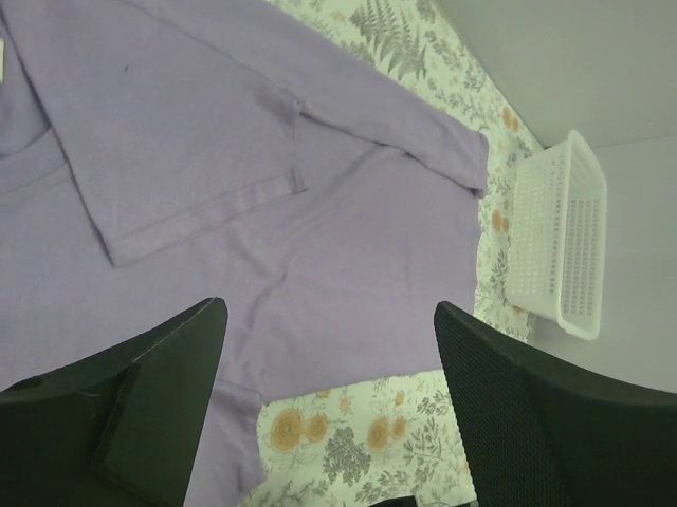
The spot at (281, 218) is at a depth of 0.39 metres.
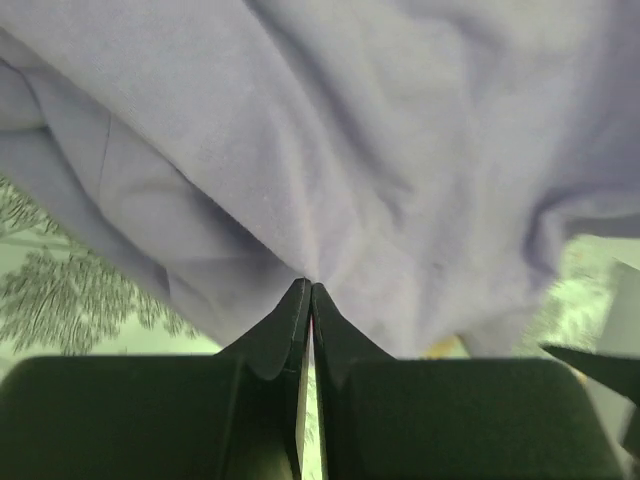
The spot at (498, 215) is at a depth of 0.30 metres.
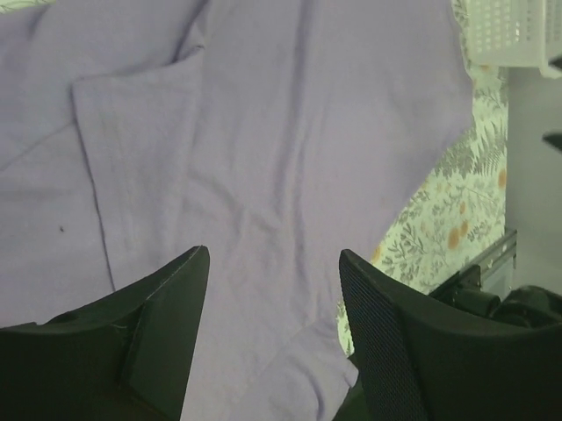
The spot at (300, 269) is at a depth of 0.35 metres.
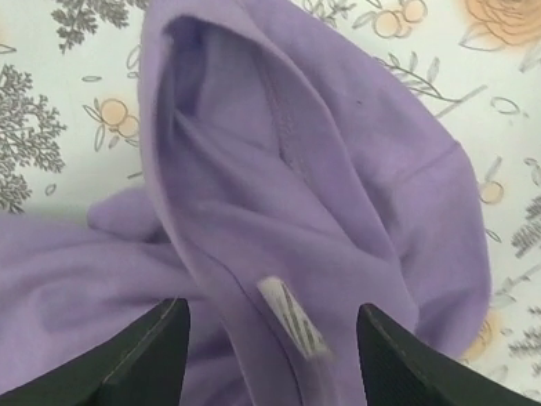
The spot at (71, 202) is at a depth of 0.22 metres.
